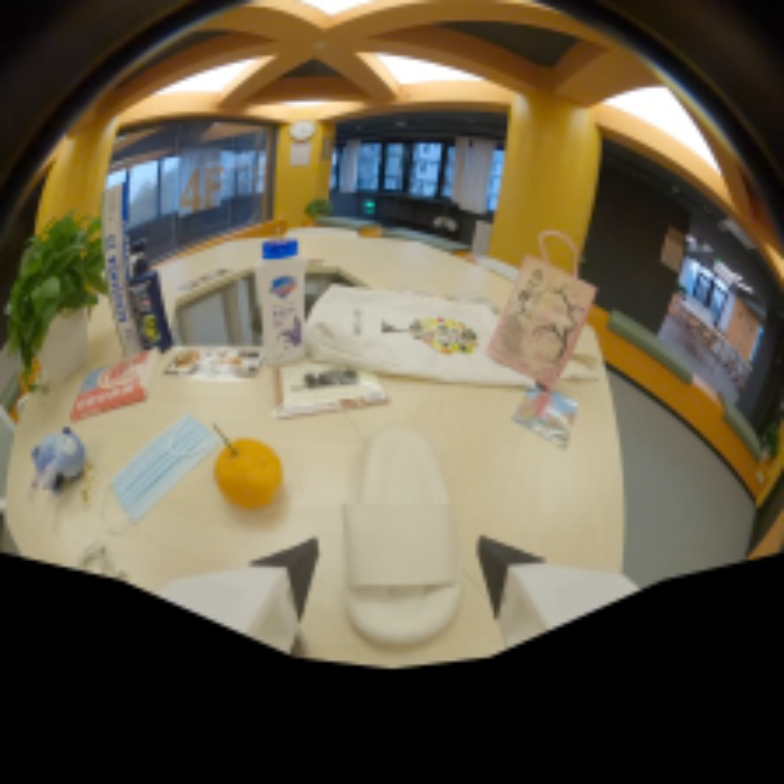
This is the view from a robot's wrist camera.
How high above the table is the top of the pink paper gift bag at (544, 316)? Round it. 19 cm
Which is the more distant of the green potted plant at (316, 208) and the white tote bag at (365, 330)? the green potted plant
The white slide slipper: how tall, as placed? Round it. 5 cm
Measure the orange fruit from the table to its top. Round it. 6 cm
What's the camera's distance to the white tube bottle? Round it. 39 cm
